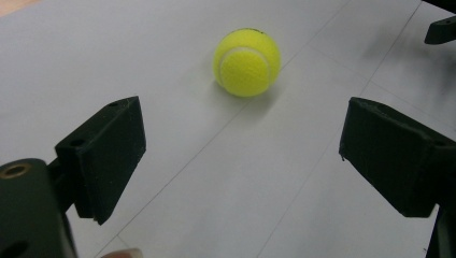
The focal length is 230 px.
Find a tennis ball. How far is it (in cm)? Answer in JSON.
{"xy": [245, 65], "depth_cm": 20.7}
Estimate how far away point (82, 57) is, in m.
0.258
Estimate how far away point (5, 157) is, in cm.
19.2
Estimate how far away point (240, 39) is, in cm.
20.8
